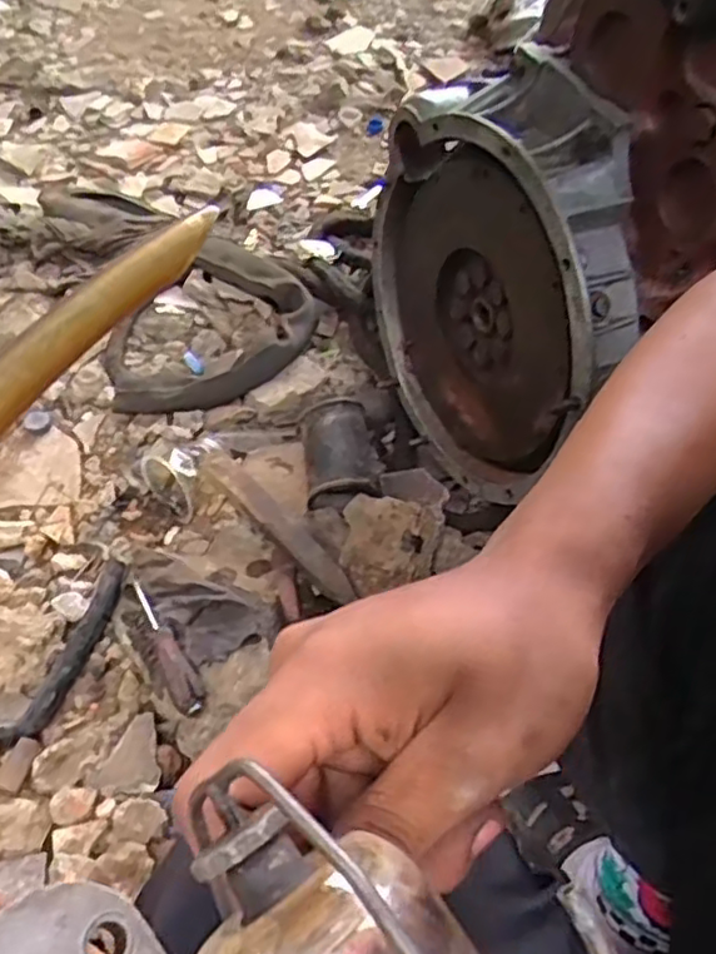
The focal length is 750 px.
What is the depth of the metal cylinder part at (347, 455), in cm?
90.5
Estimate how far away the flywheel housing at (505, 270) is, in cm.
72.3
